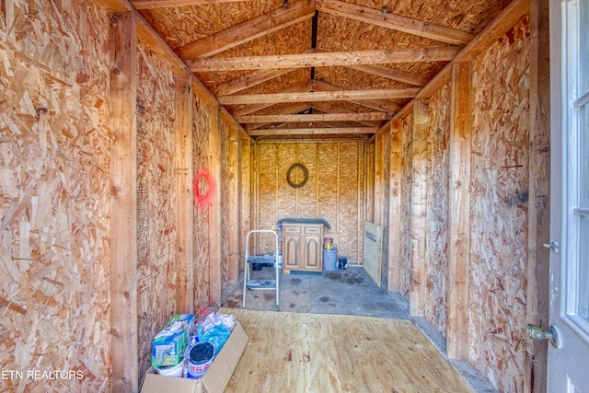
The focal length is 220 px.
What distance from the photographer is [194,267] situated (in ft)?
8.09

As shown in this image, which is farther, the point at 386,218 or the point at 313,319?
the point at 386,218

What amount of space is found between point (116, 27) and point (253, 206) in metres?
3.79

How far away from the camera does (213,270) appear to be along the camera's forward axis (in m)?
2.88

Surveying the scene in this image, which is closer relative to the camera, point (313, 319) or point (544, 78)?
point (544, 78)

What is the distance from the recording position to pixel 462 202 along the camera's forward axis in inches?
75.9

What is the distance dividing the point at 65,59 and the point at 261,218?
4.18m

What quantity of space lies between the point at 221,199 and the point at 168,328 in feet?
5.94

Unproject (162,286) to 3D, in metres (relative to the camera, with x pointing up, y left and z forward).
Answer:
(-0.79, 1.16, 1.90)

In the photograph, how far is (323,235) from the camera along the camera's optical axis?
172 inches

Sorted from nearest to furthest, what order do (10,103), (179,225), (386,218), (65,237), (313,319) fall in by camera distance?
(10,103) → (65,237) → (179,225) → (313,319) → (386,218)

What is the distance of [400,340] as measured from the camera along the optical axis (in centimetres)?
229

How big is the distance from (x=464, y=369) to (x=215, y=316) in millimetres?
2285

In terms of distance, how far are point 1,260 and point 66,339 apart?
0.54m

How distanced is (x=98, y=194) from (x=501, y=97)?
9.31 feet

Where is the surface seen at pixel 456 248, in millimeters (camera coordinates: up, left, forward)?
(-468, -1440, 1929)

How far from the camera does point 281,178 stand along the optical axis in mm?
5035

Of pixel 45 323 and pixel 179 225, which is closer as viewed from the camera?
pixel 45 323

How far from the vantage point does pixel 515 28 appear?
1468 millimetres

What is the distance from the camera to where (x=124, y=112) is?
140 cm

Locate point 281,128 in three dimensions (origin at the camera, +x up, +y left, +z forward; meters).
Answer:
(1.39, 0.27, 4.41)

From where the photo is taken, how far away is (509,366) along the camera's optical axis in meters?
1.51

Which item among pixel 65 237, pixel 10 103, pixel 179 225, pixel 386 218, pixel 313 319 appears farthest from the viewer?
pixel 386 218
